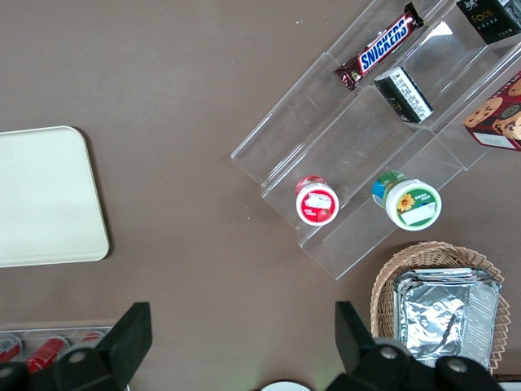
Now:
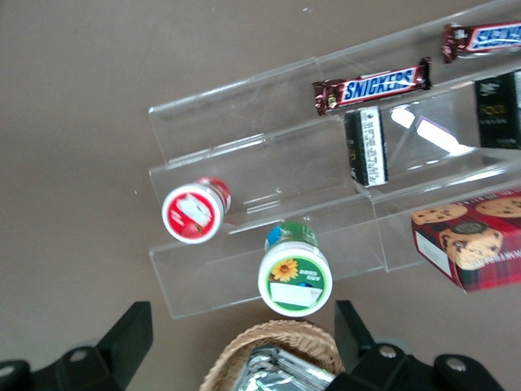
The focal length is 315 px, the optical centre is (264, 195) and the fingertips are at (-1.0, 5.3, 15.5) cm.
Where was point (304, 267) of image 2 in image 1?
[416, 194]
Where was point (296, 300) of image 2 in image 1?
[422, 217]
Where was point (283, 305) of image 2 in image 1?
[415, 224]
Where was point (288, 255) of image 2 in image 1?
[402, 193]
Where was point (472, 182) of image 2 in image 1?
[497, 73]
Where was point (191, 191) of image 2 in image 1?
[310, 190]
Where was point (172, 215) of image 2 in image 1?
[306, 212]
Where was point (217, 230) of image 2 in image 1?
[339, 205]
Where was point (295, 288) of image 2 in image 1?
[417, 210]
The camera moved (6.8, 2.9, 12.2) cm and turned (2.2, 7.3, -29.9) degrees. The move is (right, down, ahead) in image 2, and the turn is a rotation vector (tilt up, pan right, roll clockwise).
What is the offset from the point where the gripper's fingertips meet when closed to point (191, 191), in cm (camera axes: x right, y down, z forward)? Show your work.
Match in image 1: (310, 190)
Lens distortion: small
Without the rotation = (310, 190) rotated by (-2.2, -7.3, 29.9) degrees = (265, 215)
Parallax in x = 265 − 191 = 74 px
Pixels from centre = 265 − 264 = 1 px
Depth = (focal length × move right − pixels from centre × move ahead) / parallax = (315 × 6.8 − 1 × 12.2) / 74 = (2142 − 12.2) / 74 = 2129.8 / 74 = 28.8 cm
Right of the camera = (x − centre x) × depth / focal length = (191 − 264) × 28.8 / 315 = -6.7 cm
Down from the camera = (y − centre y) × depth / focal length = (191 − 195) × 28.8 / 315 = -0.4 cm
Offset = (right, down, depth) − fingertips = (-6.7, -0.4, 28.8) − (-1.0, 5.3, 15.5) = (-5.7, -5.7, 13.3) cm
Between the fingers? no
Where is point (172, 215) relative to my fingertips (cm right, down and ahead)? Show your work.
Match in image 1: (306, 212)
Lens distortion: small
Without the rotation = (306, 212) rotated by (-2.2, -7.3, 29.9) degrees = (250, 232)
Parallax in x = 250 − 172 = 78 px
Pixels from centre = 250 − 264 = -14 px
Depth = (focal length × move right − pixels from centre × move ahead) / parallax = (315 × 6.8 − (-14) × 12.2) / 78 = (2142 − (-170.8)) / 78 = 2312.8 / 78 = 29.7 cm
Right of the camera = (x − centre x) × depth / focal length = (172 − 264) × 29.7 / 315 = -8.7 cm
Down from the camera = (y − centre y) × depth / focal length = (215 − 195) × 29.7 / 315 = 1.9 cm
Offset = (right, down, depth) − fingertips = (-8.7, 1.9, 29.7) − (-1.0, 5.3, 15.5) = (-7.7, -3.4, 14.2) cm
Between the fingers? no
